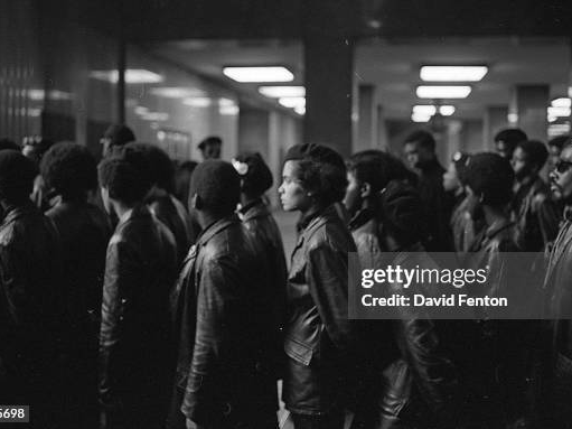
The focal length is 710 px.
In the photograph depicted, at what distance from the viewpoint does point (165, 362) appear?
3.12m

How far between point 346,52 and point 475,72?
4824 millimetres

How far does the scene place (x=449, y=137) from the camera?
27073 millimetres

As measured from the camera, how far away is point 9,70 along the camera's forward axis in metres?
5.50

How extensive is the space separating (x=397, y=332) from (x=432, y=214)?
3.20m

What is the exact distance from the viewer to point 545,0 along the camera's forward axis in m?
5.61

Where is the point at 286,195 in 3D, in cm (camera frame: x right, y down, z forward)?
(0, -8, 293)

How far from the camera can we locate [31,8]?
5.64 metres

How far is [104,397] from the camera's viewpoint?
2.99 m

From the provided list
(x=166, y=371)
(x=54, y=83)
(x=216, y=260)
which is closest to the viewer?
(x=216, y=260)

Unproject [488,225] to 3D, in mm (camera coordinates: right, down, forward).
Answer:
(1049, 58, 3661)

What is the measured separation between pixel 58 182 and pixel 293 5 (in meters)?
3.98

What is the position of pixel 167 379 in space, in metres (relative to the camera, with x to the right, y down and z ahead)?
(-0.53, 0.74, 3.17)

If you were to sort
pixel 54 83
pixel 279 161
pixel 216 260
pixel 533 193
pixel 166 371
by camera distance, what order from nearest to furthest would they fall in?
pixel 216 260
pixel 166 371
pixel 533 193
pixel 54 83
pixel 279 161

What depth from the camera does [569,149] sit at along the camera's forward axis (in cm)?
280

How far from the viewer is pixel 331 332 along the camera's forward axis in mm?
2621

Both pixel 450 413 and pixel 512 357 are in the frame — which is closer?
pixel 450 413

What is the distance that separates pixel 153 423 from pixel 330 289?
1144 mm

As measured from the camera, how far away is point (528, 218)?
4706 millimetres

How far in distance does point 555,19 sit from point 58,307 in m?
4.07

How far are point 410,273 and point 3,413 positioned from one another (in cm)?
174

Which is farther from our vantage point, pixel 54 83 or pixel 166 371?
pixel 54 83

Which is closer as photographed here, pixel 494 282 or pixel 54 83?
pixel 494 282
